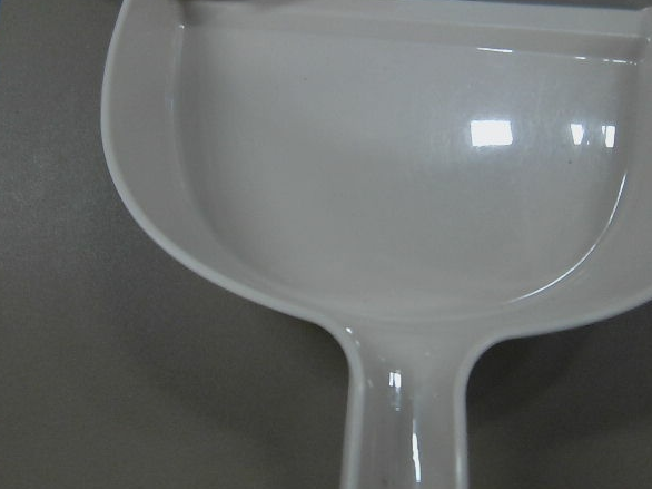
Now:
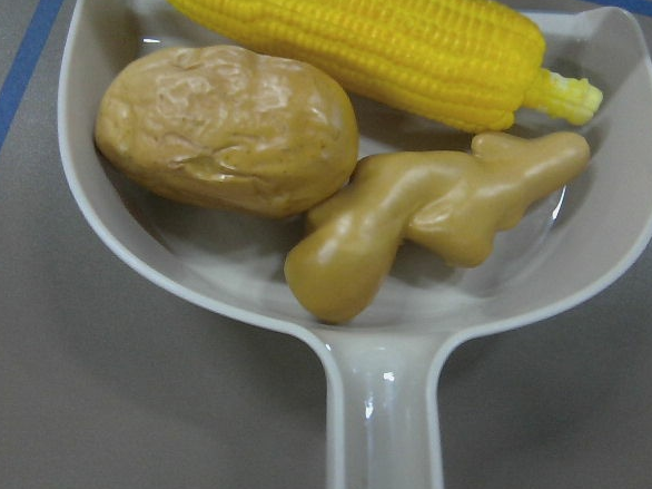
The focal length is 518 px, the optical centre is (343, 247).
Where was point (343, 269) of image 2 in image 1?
moved
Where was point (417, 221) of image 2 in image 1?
moved
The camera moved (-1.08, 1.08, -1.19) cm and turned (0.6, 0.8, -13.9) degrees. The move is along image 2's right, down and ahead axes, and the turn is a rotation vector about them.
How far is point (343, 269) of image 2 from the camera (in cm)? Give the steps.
Same point in image 1: it moved, so can't triangulate
Estimated depth: about 18.3 cm
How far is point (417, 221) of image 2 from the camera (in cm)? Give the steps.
Same point in image 1: it moved, so can't triangulate
Estimated depth: about 19.1 cm
